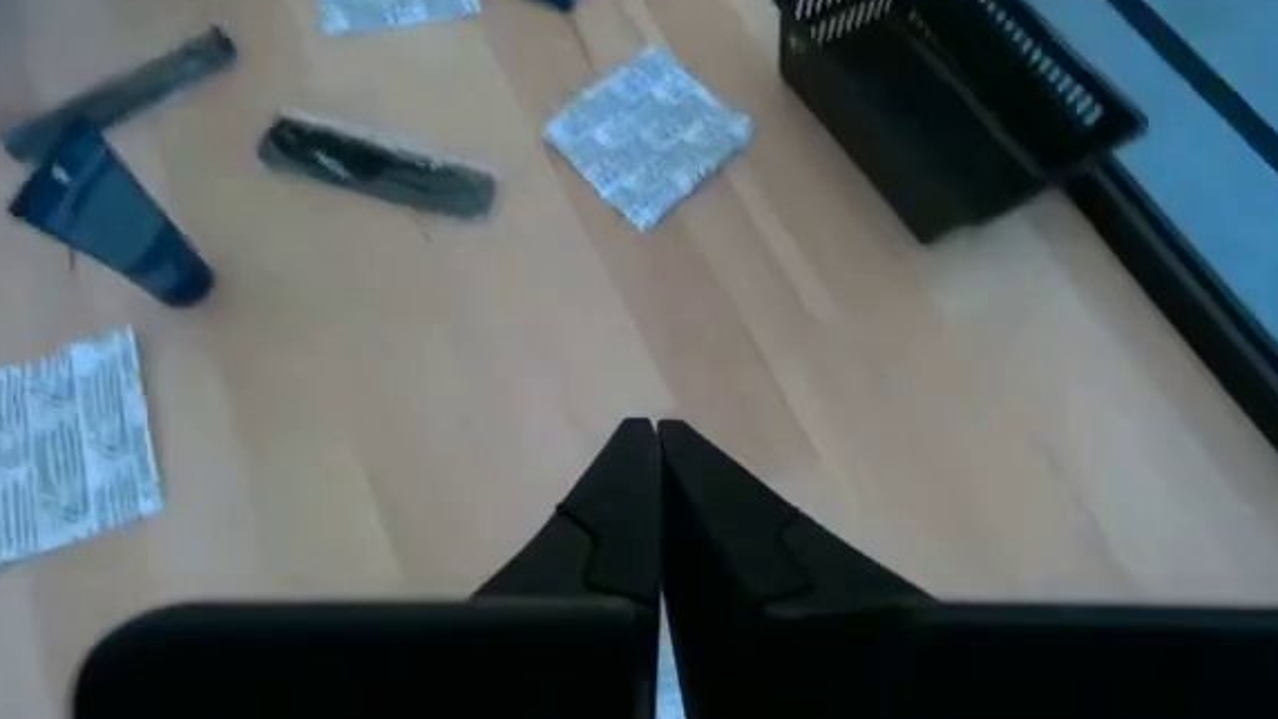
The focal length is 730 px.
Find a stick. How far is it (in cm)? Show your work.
Pixel: (376, 166)
Endpoints: (262, 136), (492, 202)
Apparent size = sqrt((492 - 262)^2 + (202 - 136)^2) = 239 px
True size: about 12.8 cm
Distance = focal length * true size / apparent size = 730 * 12.8 / 239 = 39.1 cm
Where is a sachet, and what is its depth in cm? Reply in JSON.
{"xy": [646, 132], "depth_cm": 39.1}
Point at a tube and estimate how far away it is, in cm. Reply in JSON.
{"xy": [103, 213], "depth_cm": 28.3}
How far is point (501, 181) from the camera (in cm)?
37.9
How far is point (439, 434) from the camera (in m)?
0.33
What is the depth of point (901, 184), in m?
0.35
